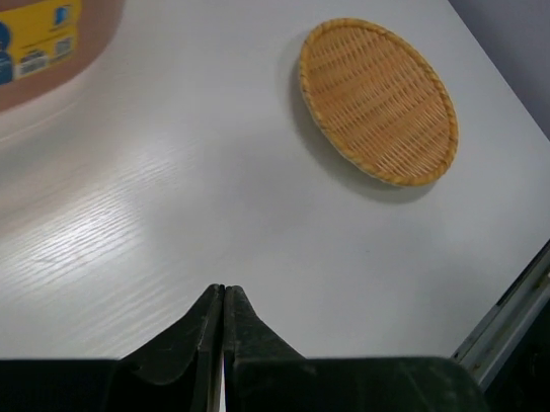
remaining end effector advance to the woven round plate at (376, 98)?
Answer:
Approximately 27.1 cm
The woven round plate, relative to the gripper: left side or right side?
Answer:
Right
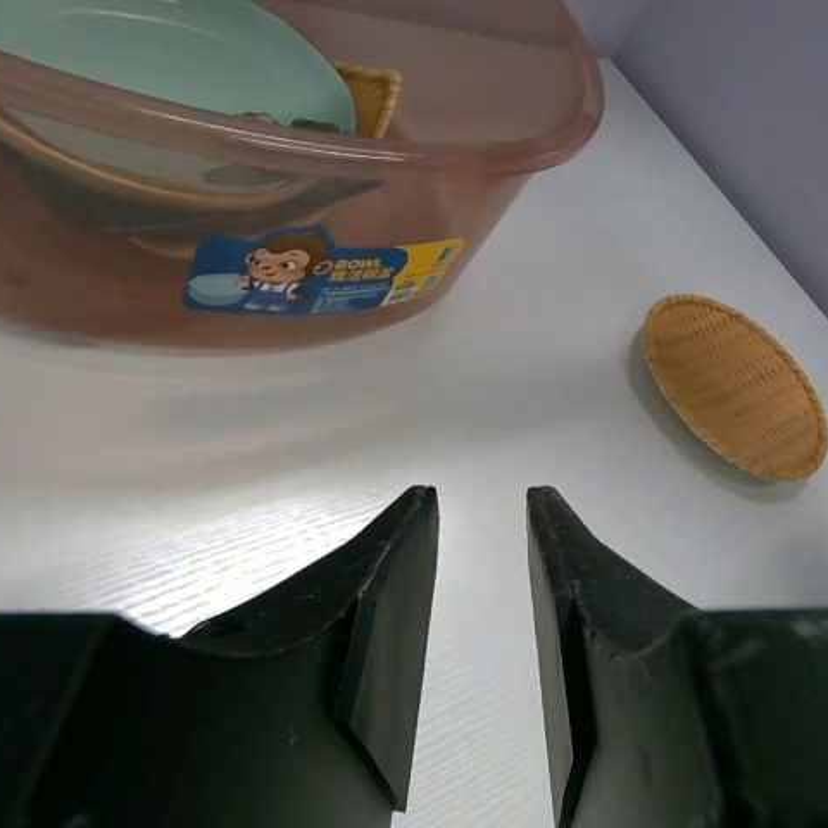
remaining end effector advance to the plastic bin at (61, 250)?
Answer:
Approximately 14.5 cm
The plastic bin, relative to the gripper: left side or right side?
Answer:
Left
